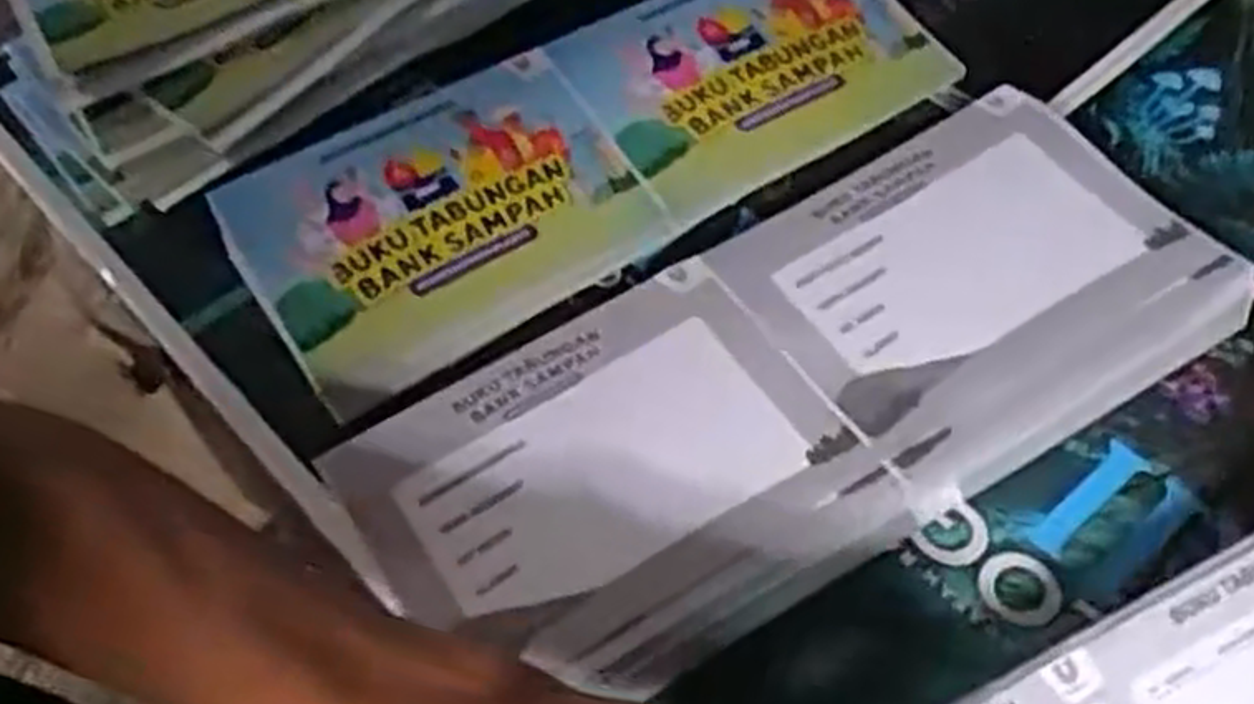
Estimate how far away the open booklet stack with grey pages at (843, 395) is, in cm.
42.8
